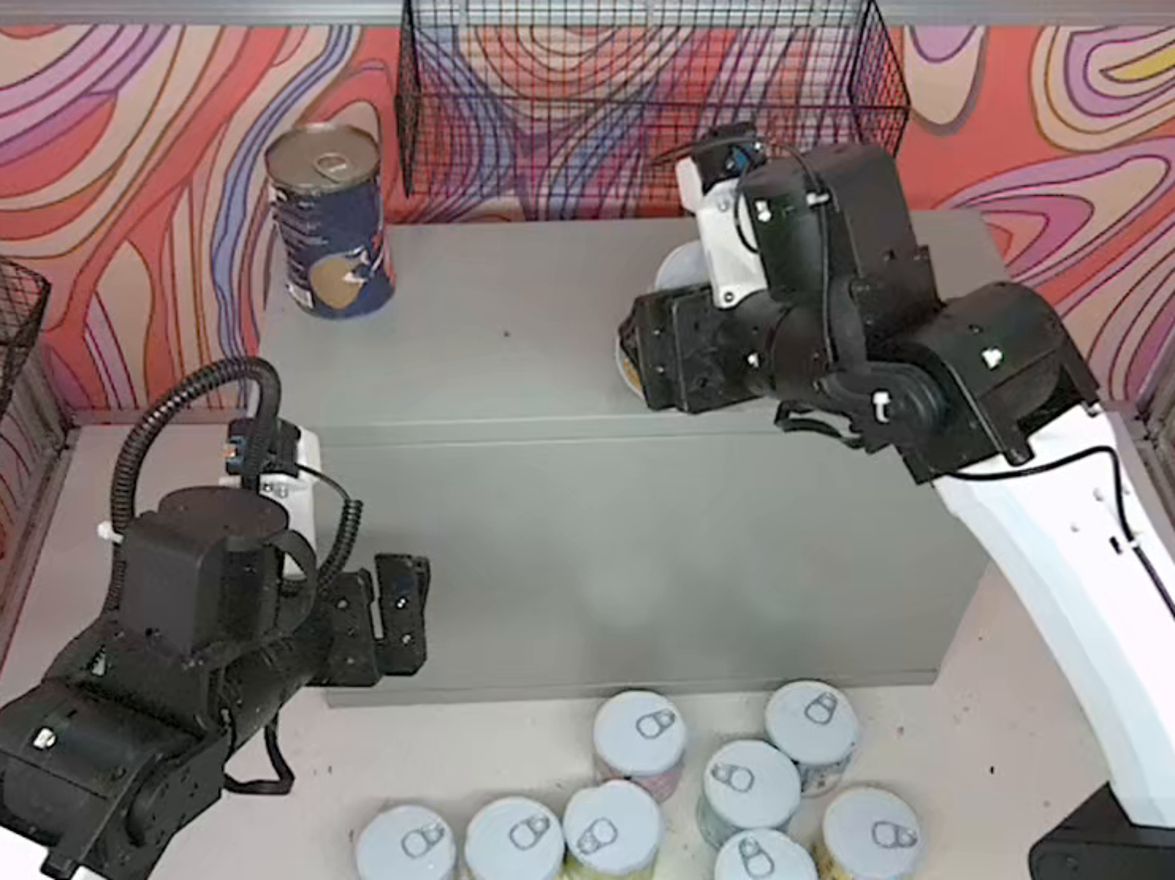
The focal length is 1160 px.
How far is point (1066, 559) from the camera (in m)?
0.487
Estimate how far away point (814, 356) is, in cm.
55.1
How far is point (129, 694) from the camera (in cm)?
50.5
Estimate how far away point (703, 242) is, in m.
0.632
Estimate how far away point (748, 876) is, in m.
0.854
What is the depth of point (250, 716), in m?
0.539
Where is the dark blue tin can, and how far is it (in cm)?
(325, 178), 73.4 cm
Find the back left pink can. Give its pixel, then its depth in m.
(640, 736), 0.929 m
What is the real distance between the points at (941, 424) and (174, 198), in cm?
82.6
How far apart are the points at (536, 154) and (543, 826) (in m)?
0.592
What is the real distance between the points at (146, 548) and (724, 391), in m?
0.322
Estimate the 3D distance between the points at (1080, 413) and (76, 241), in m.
0.942
